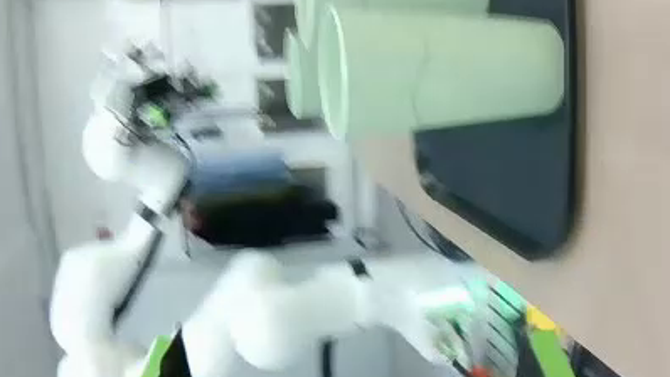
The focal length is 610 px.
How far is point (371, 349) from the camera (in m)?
4.546
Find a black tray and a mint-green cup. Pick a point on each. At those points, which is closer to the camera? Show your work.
Black tray: at (504, 175), depth ~ 50.8 cm
Mint-green cup: at (399, 71), depth ~ 36.6 cm
Compare the depths: 36.6 < 50.8
Answer: mint-green cup
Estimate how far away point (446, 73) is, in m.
0.375
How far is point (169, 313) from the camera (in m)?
4.304
